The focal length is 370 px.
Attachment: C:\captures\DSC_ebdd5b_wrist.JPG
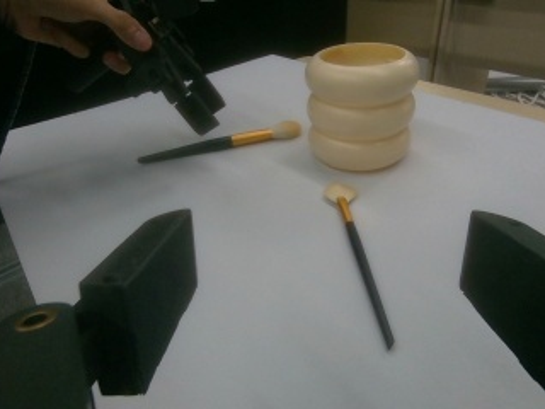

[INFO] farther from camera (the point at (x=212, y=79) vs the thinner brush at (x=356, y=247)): The point at (x=212, y=79)
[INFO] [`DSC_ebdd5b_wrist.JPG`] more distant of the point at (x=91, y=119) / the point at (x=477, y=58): The point at (x=477, y=58)
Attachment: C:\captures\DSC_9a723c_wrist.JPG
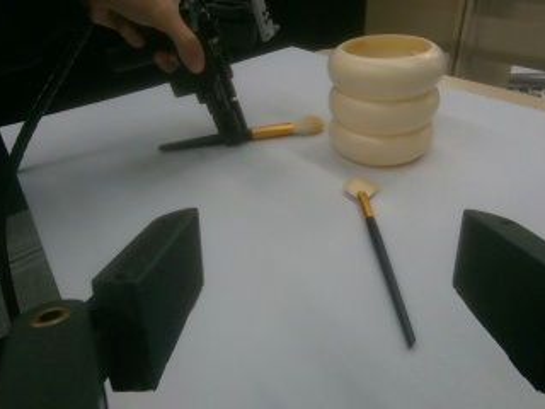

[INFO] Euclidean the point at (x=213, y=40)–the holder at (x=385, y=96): 16.4 centimetres
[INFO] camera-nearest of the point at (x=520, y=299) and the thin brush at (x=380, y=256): The point at (x=520, y=299)
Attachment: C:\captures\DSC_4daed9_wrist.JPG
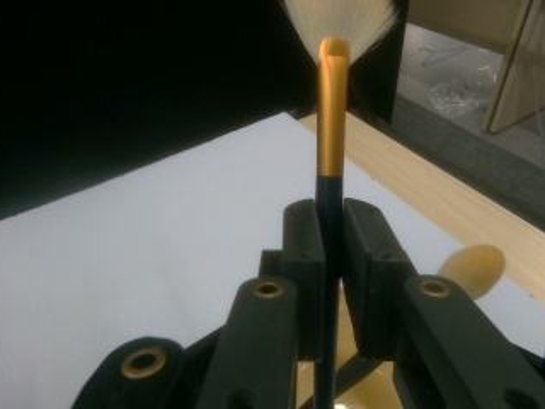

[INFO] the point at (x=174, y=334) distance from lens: 31.1 centimetres
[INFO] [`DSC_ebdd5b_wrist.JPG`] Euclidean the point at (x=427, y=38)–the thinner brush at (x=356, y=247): 166.0 centimetres
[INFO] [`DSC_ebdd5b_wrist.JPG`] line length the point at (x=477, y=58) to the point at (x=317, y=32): 67.8 centimetres
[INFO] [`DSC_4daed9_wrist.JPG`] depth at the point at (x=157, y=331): 31.5 centimetres
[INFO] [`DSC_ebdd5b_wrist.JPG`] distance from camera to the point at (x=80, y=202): 35.8 centimetres
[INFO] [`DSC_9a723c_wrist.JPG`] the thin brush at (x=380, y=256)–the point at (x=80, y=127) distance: 41.9 centimetres
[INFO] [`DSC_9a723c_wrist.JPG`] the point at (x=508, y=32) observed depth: 138.3 centimetres
